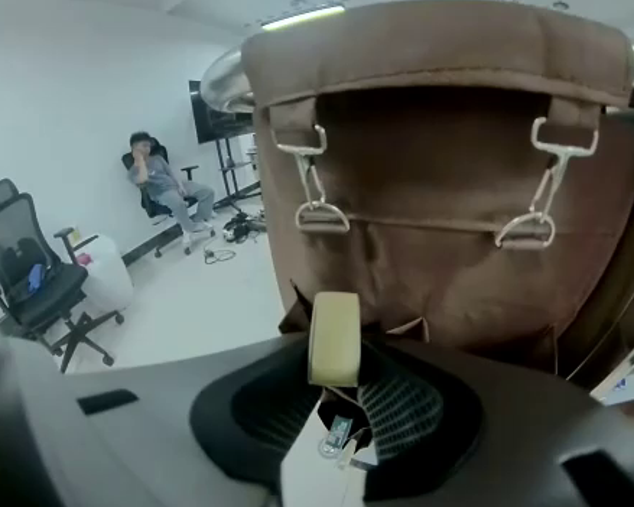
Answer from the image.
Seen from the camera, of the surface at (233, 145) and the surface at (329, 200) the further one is the surface at (233, 145).
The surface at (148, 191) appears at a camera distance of 203.3 centimetres.
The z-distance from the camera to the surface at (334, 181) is 11.6 centimetres.
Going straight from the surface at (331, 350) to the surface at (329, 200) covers 7.9 centimetres.
